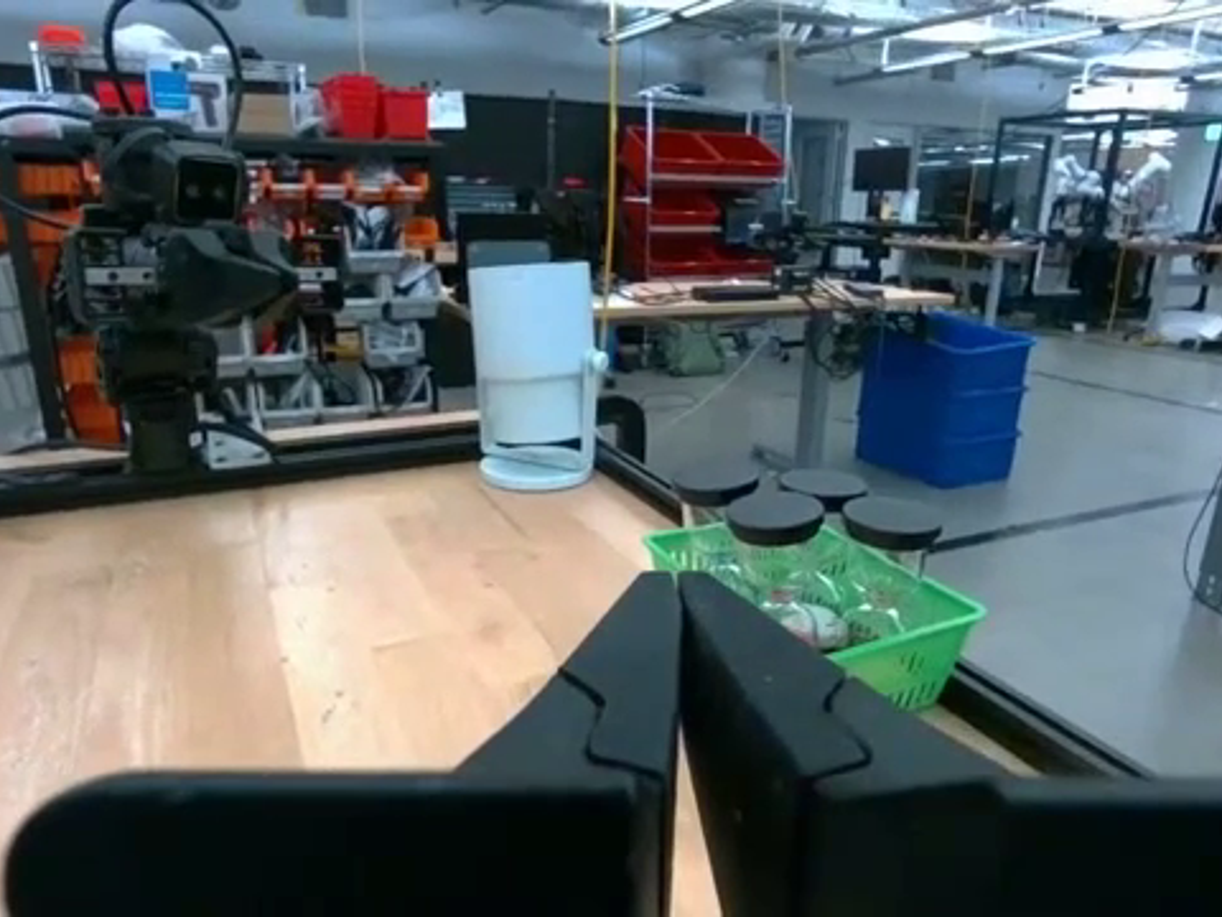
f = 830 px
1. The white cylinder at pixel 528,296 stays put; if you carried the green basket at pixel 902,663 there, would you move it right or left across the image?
left
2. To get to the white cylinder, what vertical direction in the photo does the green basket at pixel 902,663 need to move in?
up
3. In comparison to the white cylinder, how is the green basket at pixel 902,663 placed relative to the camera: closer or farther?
closer
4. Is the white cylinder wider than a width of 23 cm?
nope
